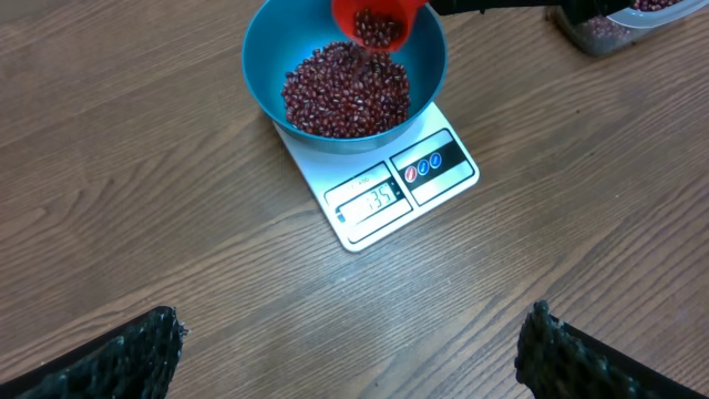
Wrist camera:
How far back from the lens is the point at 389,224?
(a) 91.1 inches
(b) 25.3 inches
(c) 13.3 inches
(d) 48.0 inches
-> c
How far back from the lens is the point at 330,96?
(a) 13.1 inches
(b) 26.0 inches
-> a
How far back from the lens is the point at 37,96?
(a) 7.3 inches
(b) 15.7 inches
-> b
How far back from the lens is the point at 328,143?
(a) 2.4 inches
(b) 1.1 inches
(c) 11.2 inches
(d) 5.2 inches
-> c
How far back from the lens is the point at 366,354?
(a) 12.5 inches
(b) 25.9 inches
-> a
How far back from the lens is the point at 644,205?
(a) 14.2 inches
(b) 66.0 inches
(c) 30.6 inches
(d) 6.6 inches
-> a
